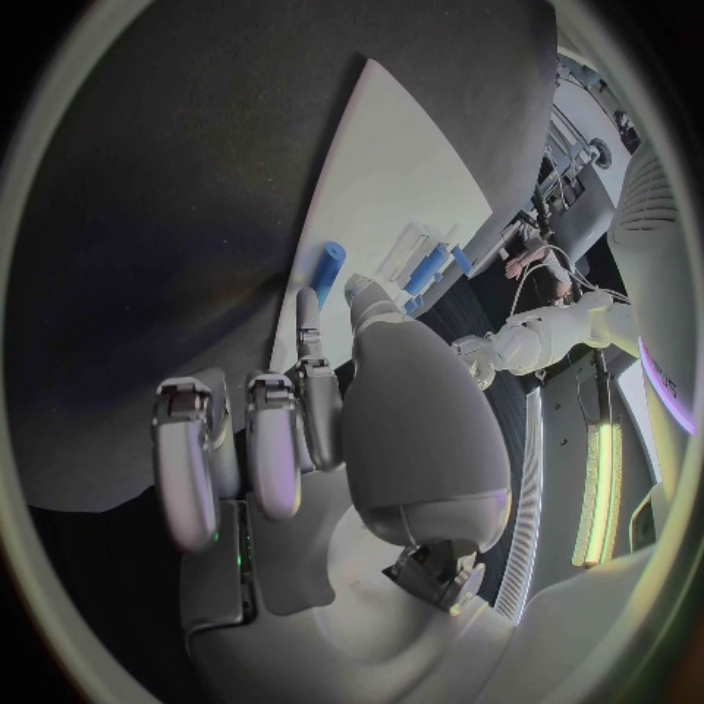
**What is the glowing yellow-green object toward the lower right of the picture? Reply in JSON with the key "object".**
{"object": "light strip"}

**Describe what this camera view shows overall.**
A robot hand with grey, jointed fingers reaches over a dark surface where a white board lies with some blue and clear pieces on it. To the right, another white robot arm and part of a white robot body can be seen. A glowing light strip and some equipment are also visible on that side.

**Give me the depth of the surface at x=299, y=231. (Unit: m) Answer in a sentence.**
In this image, the depth of the surface at x=299, y=231 is roughly 0.104 m.

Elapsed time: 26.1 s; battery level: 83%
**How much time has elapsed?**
The elapsed time is 26.1 s.

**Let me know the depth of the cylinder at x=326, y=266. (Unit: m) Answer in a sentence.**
From the viewpoint of this photo, the cylinder at x=326, y=266 is 0.118 m away.

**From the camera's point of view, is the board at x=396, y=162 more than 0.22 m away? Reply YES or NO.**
NO

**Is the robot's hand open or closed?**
The hand is partly open, with its fingers spread apart.

